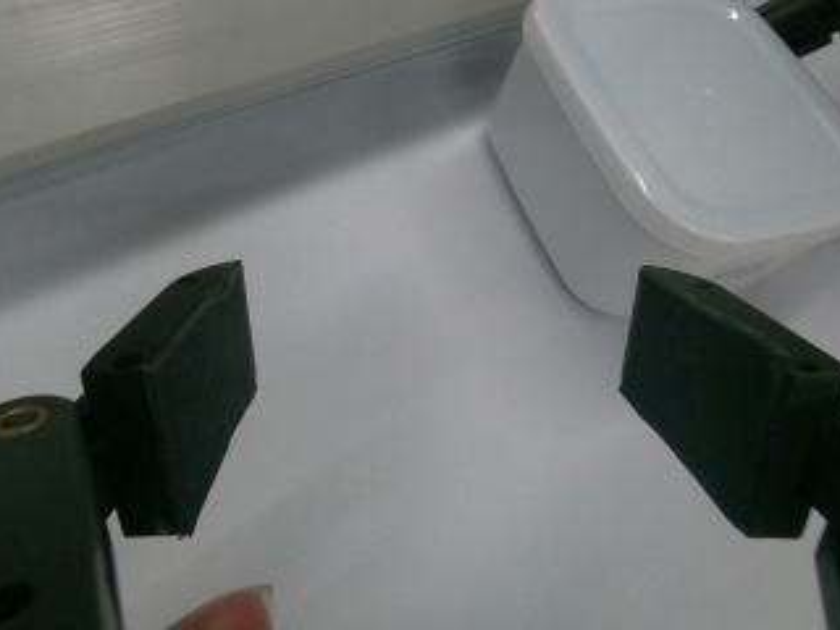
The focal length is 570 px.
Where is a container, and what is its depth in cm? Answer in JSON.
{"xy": [689, 164], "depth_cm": 18.4}
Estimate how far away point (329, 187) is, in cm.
22.6
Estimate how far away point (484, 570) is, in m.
0.171
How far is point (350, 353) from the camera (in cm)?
19.4
